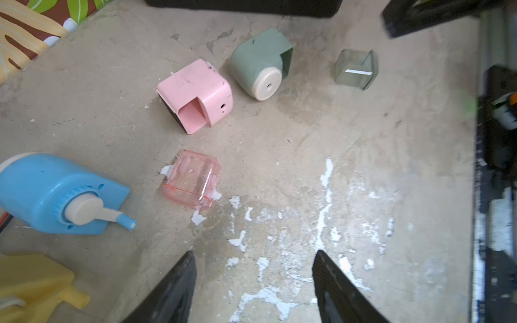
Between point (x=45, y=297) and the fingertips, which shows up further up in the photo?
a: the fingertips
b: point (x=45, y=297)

a

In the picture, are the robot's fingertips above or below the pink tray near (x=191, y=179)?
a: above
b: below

b

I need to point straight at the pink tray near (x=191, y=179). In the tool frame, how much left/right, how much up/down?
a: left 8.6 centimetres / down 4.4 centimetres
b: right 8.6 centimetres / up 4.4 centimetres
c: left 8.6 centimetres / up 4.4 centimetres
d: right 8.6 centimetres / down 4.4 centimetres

a

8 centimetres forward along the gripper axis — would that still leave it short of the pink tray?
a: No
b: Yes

b

